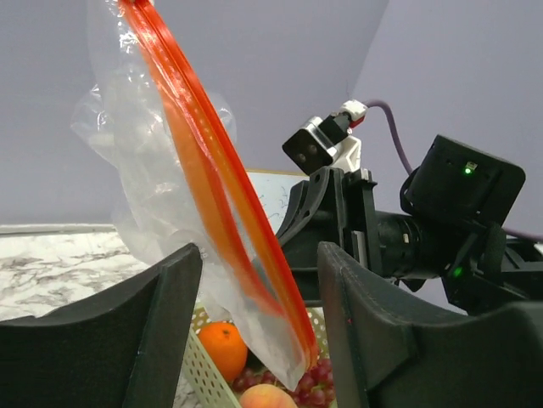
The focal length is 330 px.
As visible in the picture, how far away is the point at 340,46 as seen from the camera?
0.82 metres

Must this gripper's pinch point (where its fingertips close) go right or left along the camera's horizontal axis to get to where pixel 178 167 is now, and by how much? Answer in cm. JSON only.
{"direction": "left", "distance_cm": 3.1}

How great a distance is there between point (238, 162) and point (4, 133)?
590mm

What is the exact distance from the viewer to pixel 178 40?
60.5cm

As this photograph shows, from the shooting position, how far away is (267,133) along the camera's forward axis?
0.83 metres

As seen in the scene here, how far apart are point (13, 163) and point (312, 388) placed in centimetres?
59.9

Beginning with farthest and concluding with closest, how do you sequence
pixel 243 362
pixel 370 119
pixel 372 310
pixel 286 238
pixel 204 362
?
1. pixel 370 119
2. pixel 243 362
3. pixel 204 362
4. pixel 286 238
5. pixel 372 310

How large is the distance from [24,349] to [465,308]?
0.965ft

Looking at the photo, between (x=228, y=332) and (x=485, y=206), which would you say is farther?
(x=228, y=332)

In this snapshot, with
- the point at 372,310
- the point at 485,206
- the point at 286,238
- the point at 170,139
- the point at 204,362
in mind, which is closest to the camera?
the point at 372,310

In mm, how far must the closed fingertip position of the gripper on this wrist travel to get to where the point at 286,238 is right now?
77

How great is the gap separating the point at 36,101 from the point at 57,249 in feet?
0.82

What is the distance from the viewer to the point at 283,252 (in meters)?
0.22

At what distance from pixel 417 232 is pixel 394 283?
46mm

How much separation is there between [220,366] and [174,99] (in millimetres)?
375

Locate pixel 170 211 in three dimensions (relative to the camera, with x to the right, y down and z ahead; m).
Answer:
(-0.045, 0.001, 0.143)

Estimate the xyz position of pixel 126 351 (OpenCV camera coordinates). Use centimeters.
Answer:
(-3.3, 3.2, 7.3)

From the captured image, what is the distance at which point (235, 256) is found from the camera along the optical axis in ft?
0.46

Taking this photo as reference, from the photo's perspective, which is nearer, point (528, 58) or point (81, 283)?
point (81, 283)

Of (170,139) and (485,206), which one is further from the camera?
(485,206)

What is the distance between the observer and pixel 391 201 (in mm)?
844

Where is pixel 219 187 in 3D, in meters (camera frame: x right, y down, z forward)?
(-0.022, -0.008, 0.131)

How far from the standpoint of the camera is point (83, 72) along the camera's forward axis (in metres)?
0.55

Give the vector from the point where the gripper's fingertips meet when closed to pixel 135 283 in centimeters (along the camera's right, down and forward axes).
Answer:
(-3.3, 0.3, -5.3)

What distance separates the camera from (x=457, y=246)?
0.909 feet

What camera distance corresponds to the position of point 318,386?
45.3cm

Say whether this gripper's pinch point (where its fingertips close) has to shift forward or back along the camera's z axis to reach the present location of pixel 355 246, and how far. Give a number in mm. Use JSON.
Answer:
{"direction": "forward", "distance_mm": 79}
